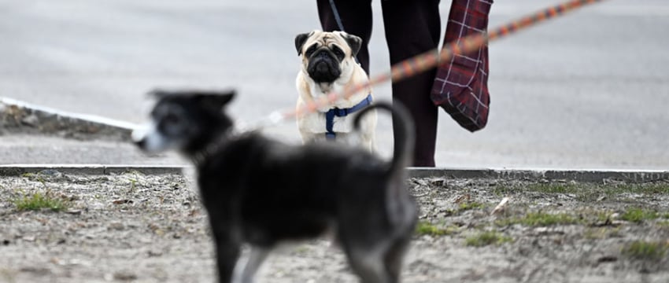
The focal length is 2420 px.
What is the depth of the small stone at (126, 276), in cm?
992.2
